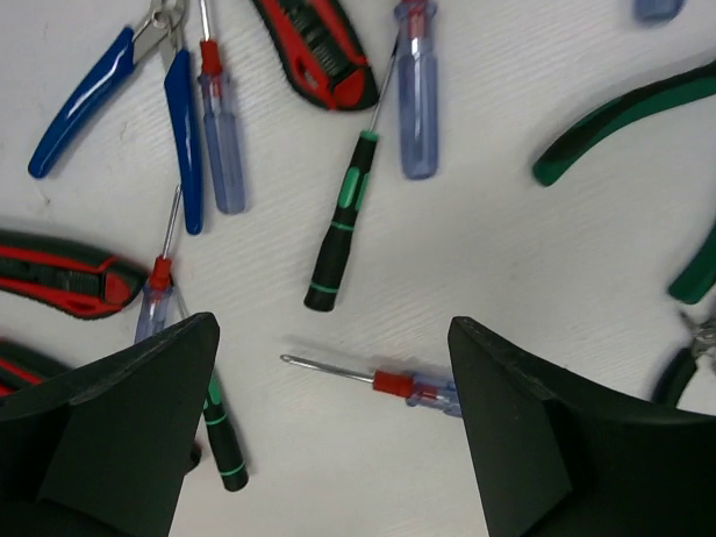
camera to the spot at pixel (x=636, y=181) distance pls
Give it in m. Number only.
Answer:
0.244
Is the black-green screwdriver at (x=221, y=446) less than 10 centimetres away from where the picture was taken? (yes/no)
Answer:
No.
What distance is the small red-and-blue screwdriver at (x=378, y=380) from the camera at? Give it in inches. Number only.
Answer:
10.3
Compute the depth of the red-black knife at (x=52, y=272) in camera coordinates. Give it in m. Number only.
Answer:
0.236
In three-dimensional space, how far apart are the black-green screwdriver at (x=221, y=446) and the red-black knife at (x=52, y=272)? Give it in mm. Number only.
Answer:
137
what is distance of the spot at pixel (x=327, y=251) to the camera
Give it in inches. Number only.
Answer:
9.5
